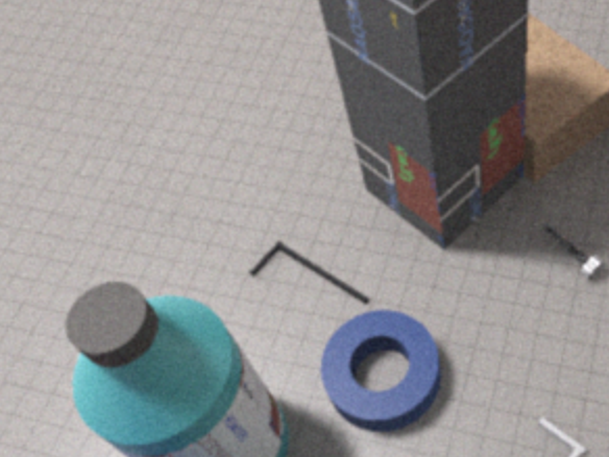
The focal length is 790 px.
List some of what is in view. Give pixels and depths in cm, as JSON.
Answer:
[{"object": "hex key", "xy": [311, 266], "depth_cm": 47.6}, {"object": "bottle", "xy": [176, 395], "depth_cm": 32.2}, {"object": "box", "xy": [428, 38], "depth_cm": 33.5}]

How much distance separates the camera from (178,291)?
0.49m

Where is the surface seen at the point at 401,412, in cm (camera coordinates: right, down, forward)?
(4.9, 9.3, 39.8)

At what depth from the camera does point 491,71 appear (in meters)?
0.38

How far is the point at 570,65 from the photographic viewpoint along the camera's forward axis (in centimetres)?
47.5

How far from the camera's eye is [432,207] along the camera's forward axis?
0.44 meters

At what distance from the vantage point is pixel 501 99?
16.03 inches

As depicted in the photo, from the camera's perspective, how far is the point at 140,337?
30.5cm

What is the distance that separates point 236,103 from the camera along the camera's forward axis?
1.867 ft

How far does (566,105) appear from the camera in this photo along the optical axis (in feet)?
1.50
